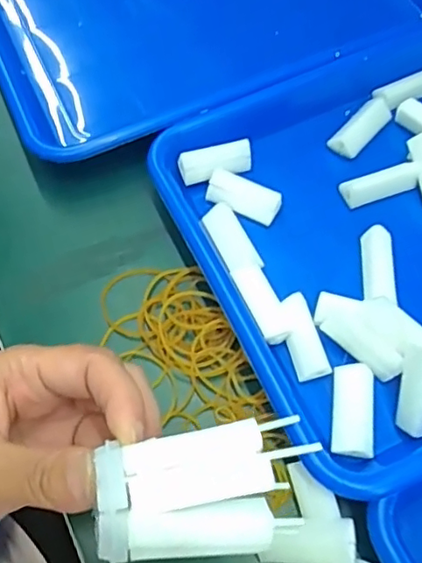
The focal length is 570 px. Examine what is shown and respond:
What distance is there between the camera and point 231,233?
1.135ft

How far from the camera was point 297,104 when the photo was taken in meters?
0.393

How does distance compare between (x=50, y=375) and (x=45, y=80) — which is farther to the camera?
(x=45, y=80)

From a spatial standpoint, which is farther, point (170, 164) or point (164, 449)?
point (170, 164)

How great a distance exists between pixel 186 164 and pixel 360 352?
15.7 cm

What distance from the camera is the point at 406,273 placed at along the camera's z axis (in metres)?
0.352

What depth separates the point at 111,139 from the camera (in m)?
0.366

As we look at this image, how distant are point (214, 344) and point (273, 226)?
0.087m

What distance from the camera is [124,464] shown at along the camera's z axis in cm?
18.3

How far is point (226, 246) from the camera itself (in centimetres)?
34.0

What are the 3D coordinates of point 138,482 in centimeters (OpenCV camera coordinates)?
(-2.3, 6.4, 18.0)

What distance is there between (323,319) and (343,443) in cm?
6.7

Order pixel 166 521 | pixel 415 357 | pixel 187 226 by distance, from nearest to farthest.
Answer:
pixel 166 521 < pixel 415 357 < pixel 187 226

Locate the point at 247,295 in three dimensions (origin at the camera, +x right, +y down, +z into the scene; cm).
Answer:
(2.0, 0.8, 32.6)

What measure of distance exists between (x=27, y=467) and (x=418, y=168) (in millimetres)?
288

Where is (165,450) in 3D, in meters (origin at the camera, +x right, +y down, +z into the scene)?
(-0.015, 0.055, 0.186)

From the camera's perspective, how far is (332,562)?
0.261m

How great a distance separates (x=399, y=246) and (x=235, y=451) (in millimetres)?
217

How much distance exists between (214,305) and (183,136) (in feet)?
0.374

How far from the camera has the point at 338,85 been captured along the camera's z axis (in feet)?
1.304

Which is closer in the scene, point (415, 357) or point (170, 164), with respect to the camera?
point (415, 357)

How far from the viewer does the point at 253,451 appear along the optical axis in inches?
7.34

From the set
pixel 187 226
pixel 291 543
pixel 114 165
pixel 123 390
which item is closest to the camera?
pixel 123 390
